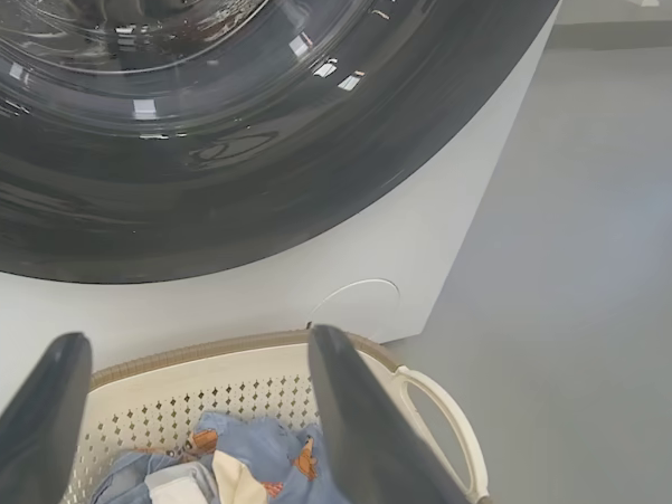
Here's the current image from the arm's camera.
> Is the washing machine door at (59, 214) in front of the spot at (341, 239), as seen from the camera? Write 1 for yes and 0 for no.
1
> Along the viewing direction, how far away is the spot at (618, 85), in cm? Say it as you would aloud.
One hundred thirty-five centimetres.
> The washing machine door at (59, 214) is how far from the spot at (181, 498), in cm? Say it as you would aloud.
Twenty-two centimetres.
